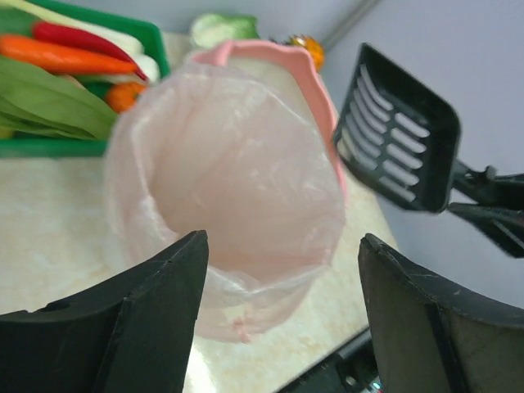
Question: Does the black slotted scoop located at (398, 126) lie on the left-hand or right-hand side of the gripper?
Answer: right

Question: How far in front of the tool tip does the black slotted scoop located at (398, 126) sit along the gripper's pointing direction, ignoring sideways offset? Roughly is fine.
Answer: 0.14 m

